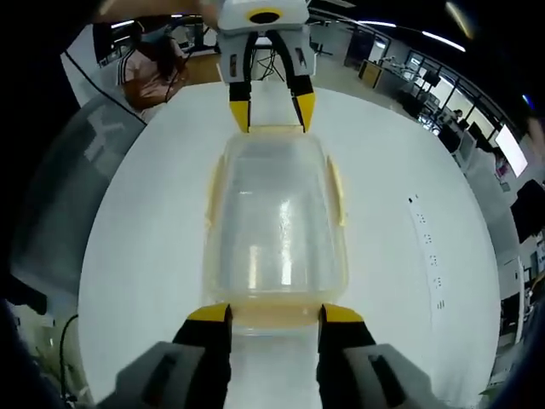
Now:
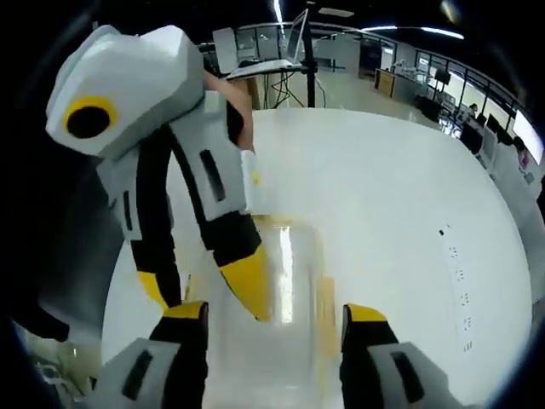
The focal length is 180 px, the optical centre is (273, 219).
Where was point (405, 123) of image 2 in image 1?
[387, 111]
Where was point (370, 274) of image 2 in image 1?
[351, 223]
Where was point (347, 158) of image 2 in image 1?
[330, 128]
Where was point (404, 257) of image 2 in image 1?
[381, 214]
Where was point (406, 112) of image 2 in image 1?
[387, 104]
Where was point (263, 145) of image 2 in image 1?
hidden
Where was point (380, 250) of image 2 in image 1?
[359, 204]
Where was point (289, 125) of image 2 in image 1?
[277, 95]
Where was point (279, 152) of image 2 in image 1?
[268, 116]
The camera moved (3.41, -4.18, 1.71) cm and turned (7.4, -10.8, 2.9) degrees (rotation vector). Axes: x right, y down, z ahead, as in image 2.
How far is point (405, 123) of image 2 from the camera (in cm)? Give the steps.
In image 1: (387, 111)
Lens distortion: too large to triangulate
Depth by eye ≈ 46.0 cm
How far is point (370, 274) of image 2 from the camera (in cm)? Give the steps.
In image 1: (351, 223)
Lens distortion: too large to triangulate
Depth by eye ≈ 19.4 cm
